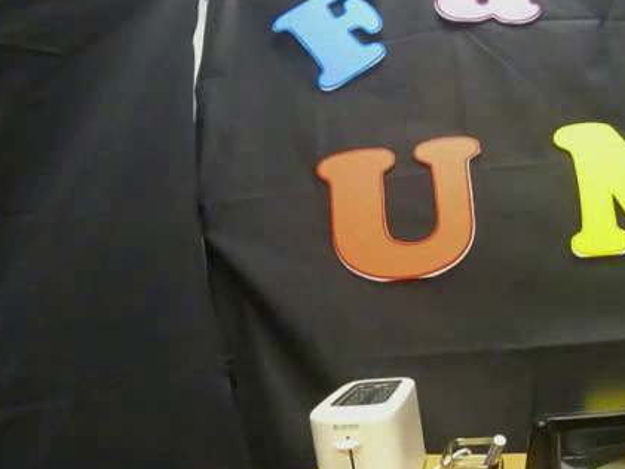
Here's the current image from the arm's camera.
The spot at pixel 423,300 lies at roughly 80.1 centimetres from the camera.
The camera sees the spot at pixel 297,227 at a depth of 90.9 centimetres.
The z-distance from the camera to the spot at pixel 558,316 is 69.5 centimetres.
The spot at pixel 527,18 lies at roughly 80.7 centimetres from the camera.
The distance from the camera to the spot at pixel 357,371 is 82.7 centimetres.
